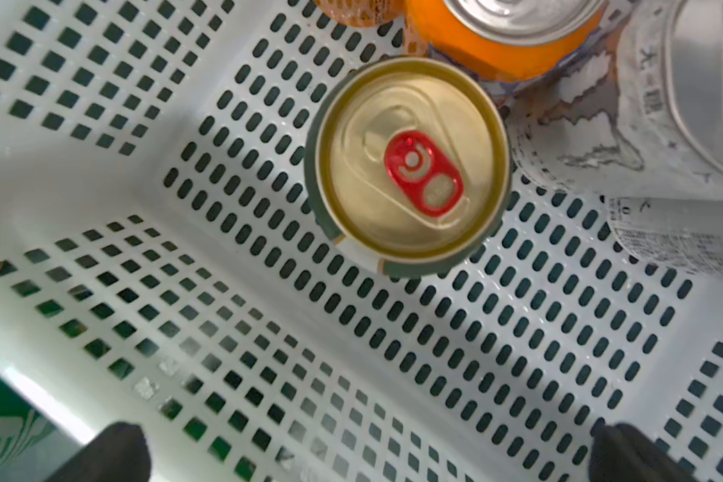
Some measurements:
To fit around the gold-top can at (409, 139), the fingers should spread 0.06 m.
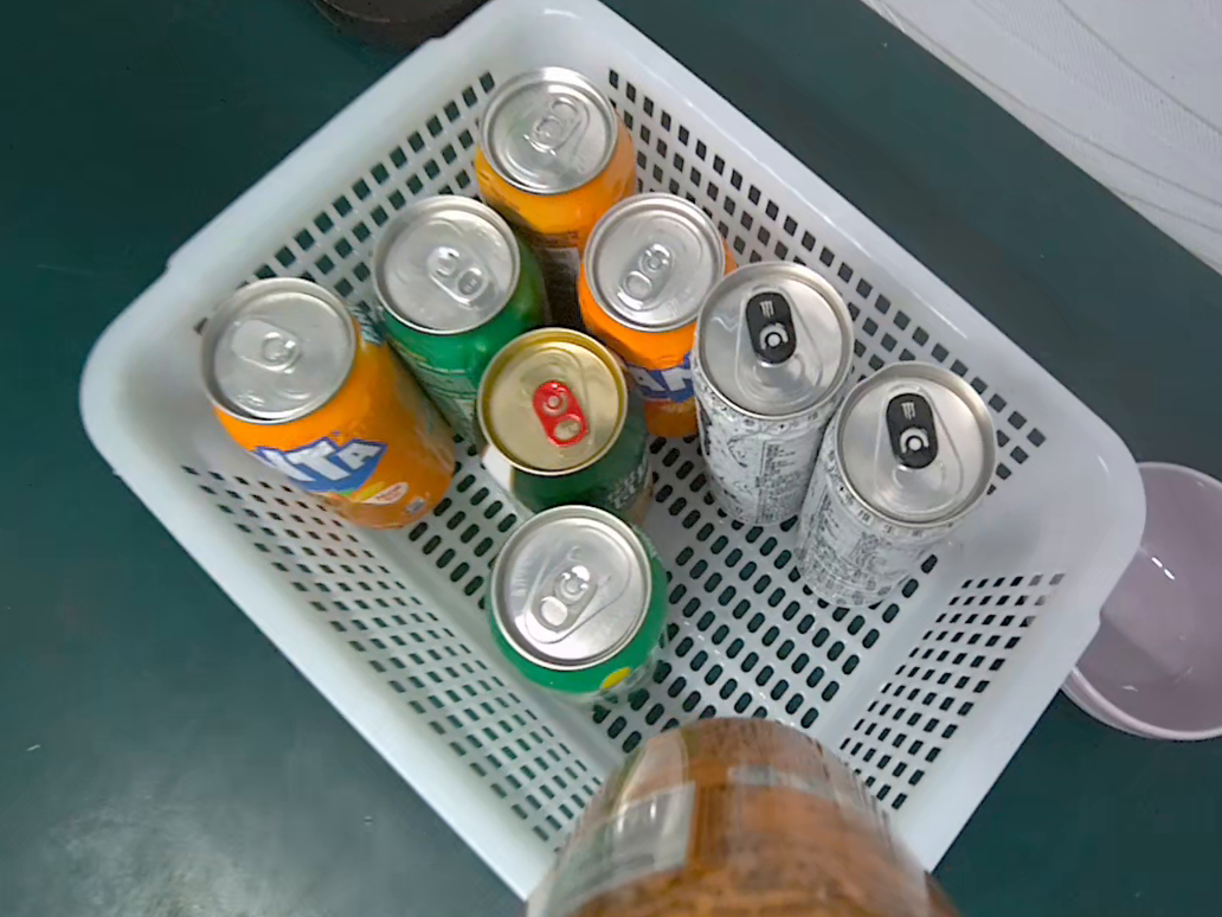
To fit around the orange can at (316, 402), the fingers should spread 0.06 m.
